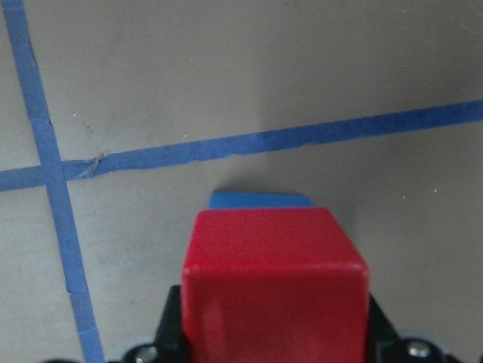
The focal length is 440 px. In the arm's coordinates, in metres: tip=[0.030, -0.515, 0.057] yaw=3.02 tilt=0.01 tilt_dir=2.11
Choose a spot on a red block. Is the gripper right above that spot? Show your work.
Red block: pixel (275, 279)
Where the gripper would land: (267, 307)
Gap right in the image ≈ -0.001 m
Gap up in the image ≈ 0.029 m
Image right, in the arm's axes = (cos(yaw), sin(yaw)) = (cos(3.02), sin(3.02)) = (-0.993, 0.121)
Image up, in the arm's axes = (-sin(yaw), cos(yaw)) = (-0.121, -0.993)
Move = gap right * image right + gap up * image up = -0.001 * (-0.993, 0.121) + 0.029 * (-0.121, -0.993) = (-0.003, -0.029) m
Goal = tip + move = (0.030, -0.515) + (-0.003, -0.029) = (0.027, -0.544) m
Length of the move = sqrt((-0.003)^2 + (-0.029)^2) = 0.029 m
Lined up (within 0.02 m)? 0.029 >= 0.02, so no
